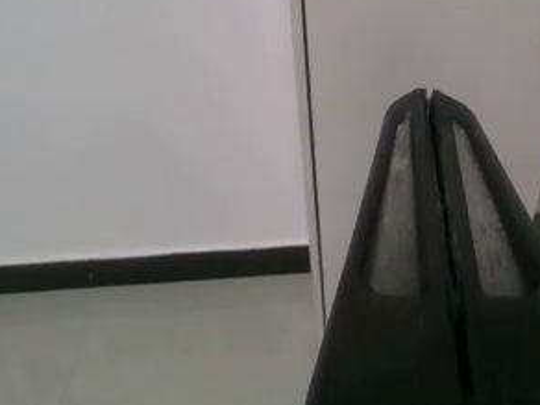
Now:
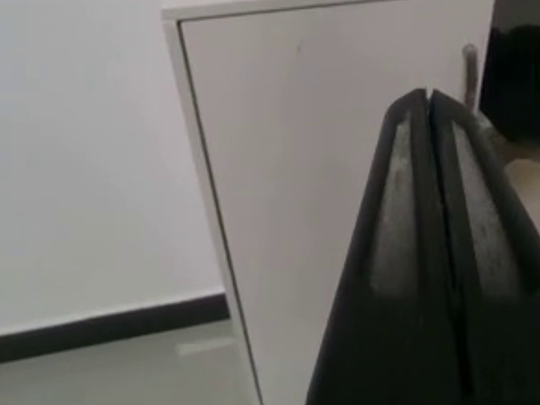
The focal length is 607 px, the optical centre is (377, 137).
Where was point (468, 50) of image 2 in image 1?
out of view
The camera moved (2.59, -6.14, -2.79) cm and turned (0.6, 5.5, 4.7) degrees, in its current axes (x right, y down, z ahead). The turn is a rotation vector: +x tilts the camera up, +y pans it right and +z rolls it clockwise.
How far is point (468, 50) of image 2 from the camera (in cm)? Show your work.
Same point in image 1: out of view, so can't triangulate
Depth by eye ≈ 60.3 cm
